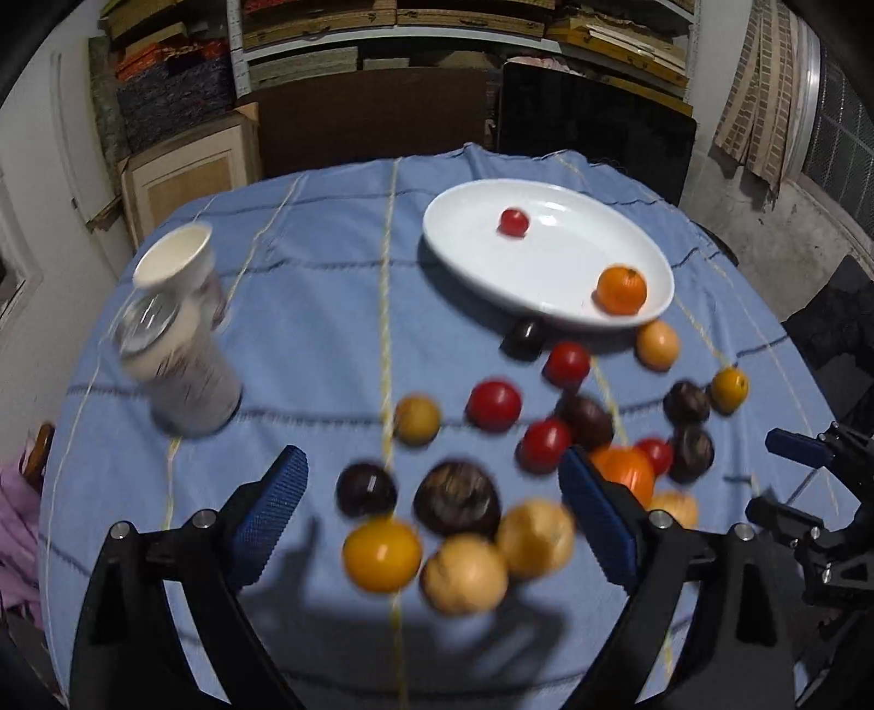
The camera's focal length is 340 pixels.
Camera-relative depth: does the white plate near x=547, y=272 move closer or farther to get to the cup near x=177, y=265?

closer

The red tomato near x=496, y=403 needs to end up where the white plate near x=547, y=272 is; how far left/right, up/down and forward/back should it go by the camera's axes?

0.073 meters right, 0.109 meters up, 0.111 meters forward

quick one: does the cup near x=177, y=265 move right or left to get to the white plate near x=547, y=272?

right

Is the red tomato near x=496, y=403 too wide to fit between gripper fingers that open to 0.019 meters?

yes

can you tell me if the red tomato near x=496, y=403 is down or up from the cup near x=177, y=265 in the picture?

down

